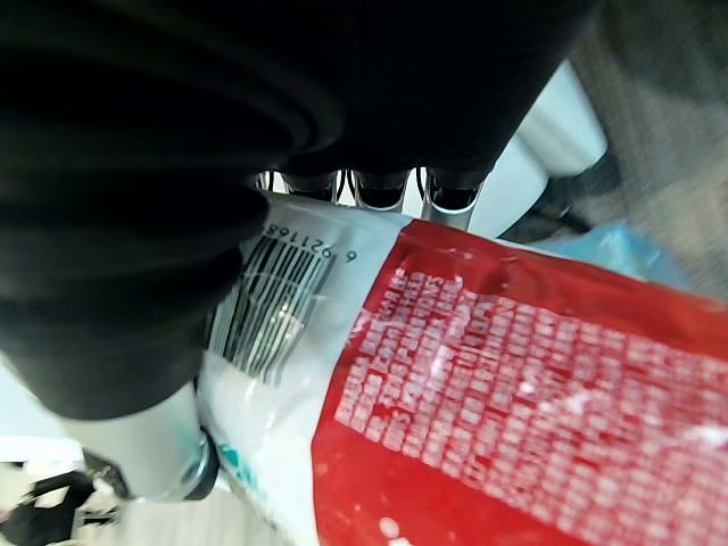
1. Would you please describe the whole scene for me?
A black robotic hand with silvery fingertips is up close to a red and white package. The package has a barcode on its white part and many lines of pale printed text on its red part. Behind it are some blurry white objects, a bluish item and a greyish surface.
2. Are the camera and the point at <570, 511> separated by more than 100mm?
Nope.
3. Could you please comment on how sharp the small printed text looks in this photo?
The small text is blurry and hard to read.
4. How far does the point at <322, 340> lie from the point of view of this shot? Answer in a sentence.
From the lens, the point at <322, 340> is about 72mm away.
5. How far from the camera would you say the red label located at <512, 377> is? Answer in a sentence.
Judging by eye, the red label located at <512, 377> is 68mm from the camera.
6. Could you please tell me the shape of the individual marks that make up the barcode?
Thin, straight parallel bars
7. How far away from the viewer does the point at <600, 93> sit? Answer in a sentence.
From the lens, the point at <600, 93> is about 585mm away.
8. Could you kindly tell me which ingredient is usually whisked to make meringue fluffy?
Egg whites
